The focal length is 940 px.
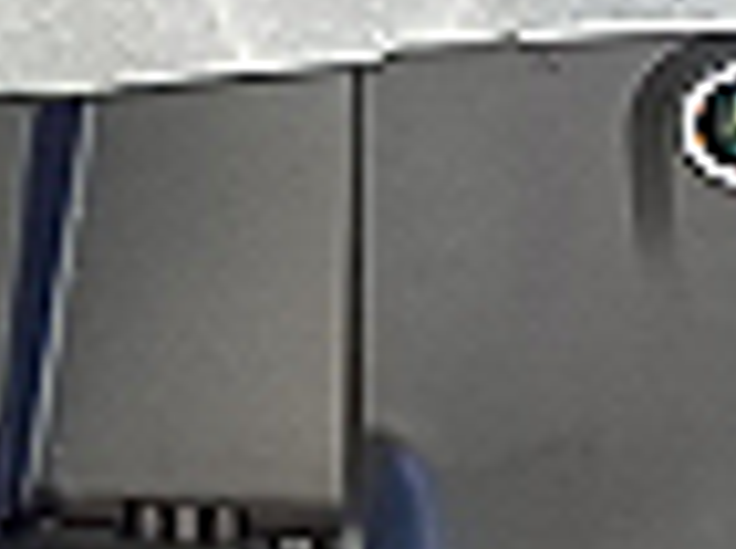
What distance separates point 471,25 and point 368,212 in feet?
1.154

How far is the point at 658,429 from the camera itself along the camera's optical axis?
414 mm

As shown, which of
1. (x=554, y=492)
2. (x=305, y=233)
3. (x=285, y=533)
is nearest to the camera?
(x=554, y=492)

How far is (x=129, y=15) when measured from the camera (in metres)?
0.810

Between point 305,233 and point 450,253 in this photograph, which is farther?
point 305,233

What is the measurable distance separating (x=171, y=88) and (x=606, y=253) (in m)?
0.277

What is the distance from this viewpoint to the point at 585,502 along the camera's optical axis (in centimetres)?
41.3

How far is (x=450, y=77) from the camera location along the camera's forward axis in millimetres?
460

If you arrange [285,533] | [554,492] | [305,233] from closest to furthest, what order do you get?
[554,492] < [285,533] < [305,233]

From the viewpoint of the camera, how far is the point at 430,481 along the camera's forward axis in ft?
1.385

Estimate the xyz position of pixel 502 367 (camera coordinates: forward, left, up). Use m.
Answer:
(0.429, -0.059, -0.041)

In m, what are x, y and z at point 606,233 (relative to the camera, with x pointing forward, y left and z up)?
(0.431, -0.106, 0.019)

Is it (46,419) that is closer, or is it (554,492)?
(554,492)

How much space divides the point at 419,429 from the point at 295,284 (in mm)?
109

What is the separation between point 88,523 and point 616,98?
1.117ft

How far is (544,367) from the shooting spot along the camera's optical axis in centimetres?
42.6

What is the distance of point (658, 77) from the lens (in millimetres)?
436

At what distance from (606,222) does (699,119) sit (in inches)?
2.36

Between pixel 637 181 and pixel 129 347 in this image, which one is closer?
pixel 637 181

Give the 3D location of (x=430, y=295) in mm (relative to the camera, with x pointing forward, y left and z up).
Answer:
(442, -28, -9)

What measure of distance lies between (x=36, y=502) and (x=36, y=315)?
10.0 cm

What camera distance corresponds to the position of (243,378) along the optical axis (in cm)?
48.7

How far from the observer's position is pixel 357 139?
46.9 centimetres
